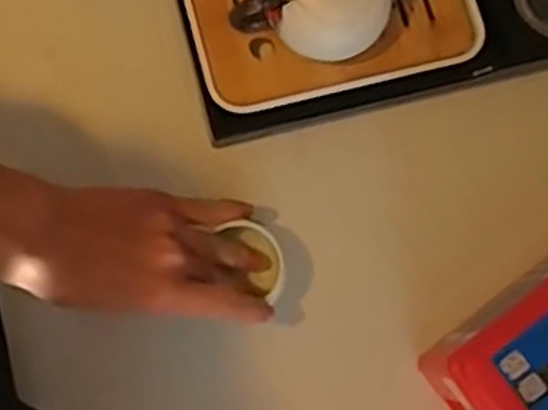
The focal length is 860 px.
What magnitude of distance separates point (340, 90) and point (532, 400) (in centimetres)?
23.0

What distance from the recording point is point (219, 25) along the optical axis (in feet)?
1.95

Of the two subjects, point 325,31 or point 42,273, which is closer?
point 42,273

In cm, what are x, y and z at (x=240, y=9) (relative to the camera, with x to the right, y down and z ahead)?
(-2.3, -13.1, 56.6)

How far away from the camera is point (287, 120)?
60.2cm

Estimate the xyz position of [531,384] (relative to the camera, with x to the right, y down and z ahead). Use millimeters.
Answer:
(146, 102, 519)

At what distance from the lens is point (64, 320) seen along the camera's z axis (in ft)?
2.79

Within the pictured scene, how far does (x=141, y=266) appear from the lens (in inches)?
19.29

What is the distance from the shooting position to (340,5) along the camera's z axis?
0.56m

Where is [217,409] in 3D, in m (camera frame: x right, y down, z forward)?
(-0.055, 0.194, 0.837)

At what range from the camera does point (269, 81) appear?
59.7 centimetres

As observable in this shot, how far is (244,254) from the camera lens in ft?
1.89

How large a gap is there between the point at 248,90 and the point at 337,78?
0.06 m

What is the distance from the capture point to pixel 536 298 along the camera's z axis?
534 millimetres

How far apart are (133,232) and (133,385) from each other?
389 mm

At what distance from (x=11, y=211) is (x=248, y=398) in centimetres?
43.1

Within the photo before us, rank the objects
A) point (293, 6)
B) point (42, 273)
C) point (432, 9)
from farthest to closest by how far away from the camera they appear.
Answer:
point (432, 9) > point (293, 6) > point (42, 273)

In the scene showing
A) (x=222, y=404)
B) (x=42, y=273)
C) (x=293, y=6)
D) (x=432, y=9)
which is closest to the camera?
(x=42, y=273)

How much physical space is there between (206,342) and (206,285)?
348 millimetres

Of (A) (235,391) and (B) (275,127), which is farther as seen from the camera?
(A) (235,391)

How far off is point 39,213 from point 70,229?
21 mm

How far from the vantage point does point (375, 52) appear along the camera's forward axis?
60.4cm

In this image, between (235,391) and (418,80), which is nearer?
(418,80)
